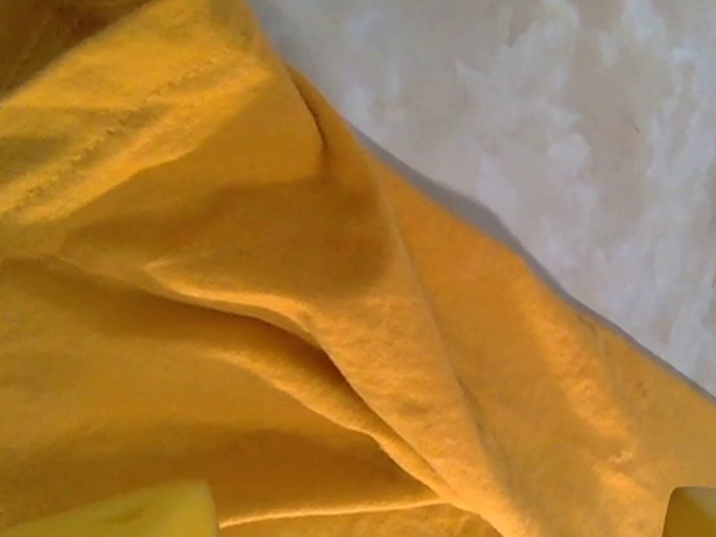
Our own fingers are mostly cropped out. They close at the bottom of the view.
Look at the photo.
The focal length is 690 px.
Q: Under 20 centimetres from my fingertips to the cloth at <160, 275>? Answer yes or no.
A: Yes
